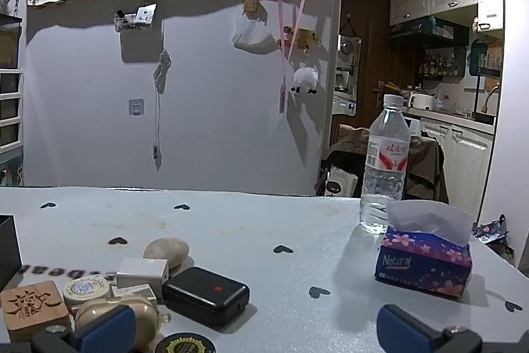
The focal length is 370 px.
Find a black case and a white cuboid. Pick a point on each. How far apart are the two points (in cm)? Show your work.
Black case: at (206, 296), depth ≈ 34.7 cm
White cuboid: at (142, 271), depth ≈ 37.6 cm
Gap across the image ≈ 7.4 cm
Depth gap = 37.6 − 34.7 = 2.9 cm
Total distance = √(gap across the image² + depth gap²) = √(7.4² + 2.9²) = 7.9 cm
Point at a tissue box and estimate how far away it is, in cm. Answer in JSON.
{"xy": [425, 263], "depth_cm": 40.6}
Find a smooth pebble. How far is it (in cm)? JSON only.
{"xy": [165, 251], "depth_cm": 42.8}
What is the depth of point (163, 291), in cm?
36.1
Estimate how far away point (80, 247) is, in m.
0.469
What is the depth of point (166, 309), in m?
0.361
